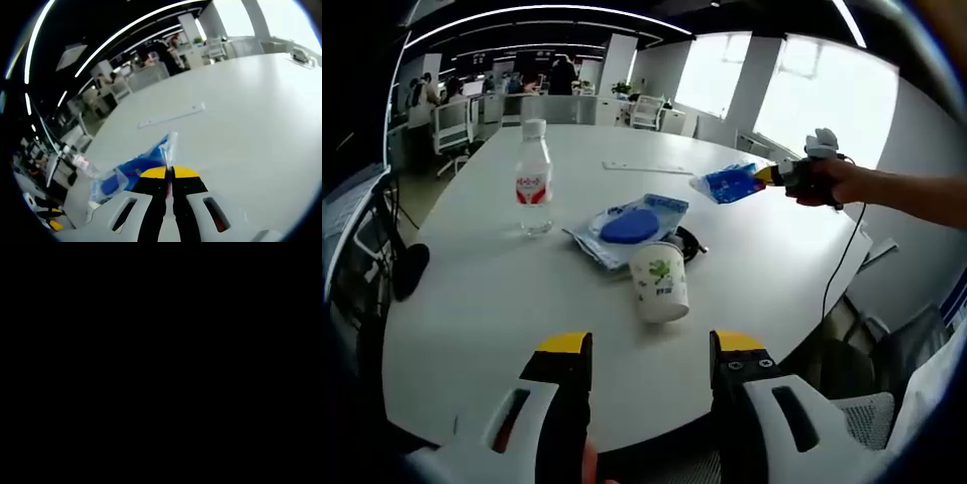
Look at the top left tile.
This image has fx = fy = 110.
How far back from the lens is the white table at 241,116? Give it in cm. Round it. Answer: The depth is 27 cm.
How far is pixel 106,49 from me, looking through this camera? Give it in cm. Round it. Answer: It's about 333 cm away.
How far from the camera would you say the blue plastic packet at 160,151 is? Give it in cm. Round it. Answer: Looks like 12 cm.
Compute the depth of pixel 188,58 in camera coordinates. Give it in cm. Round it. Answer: 263 cm or so.
